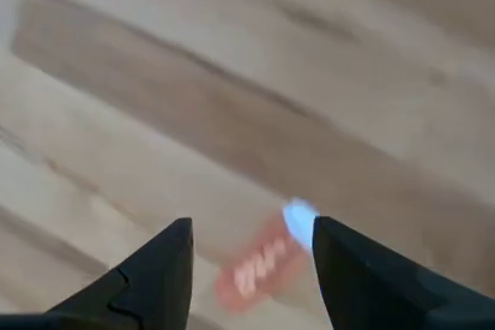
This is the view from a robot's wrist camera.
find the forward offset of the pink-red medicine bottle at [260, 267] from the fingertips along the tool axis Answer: 0.082 m
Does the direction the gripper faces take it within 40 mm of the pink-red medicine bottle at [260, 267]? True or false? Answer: false
